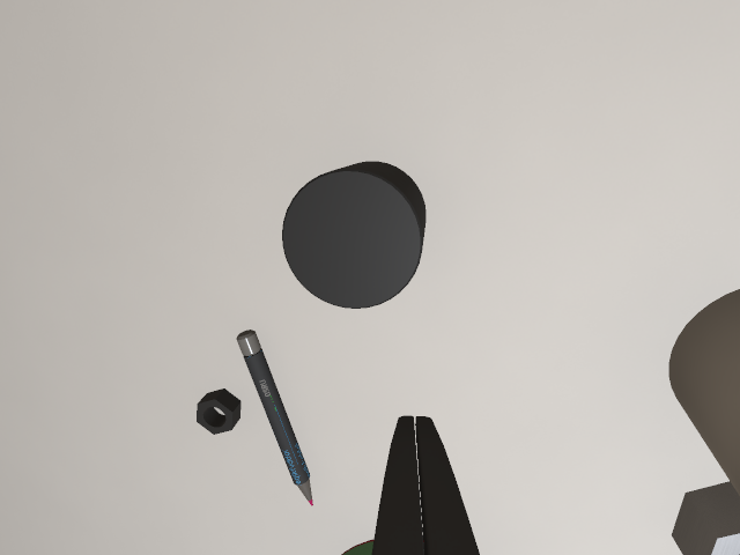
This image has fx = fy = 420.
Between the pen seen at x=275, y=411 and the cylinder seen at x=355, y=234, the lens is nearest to the cylinder.
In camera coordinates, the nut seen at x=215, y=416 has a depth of 7.3 in.
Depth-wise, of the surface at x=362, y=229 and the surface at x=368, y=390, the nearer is the surface at x=362, y=229.
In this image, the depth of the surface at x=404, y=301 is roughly 6.2 in.
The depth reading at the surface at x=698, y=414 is 5.1 in.
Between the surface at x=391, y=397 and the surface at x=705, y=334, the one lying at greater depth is the surface at x=391, y=397.
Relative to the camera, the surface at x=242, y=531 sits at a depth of 8.2 in.
